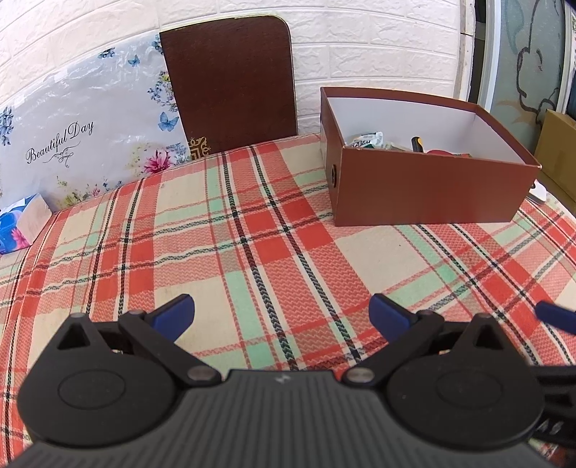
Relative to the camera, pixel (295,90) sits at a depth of 44cm.
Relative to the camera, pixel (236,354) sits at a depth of 21cm.
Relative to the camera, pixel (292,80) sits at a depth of 42cm.
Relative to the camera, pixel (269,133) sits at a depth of 47cm.
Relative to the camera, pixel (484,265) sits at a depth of 24cm.
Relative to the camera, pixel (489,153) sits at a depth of 32cm.
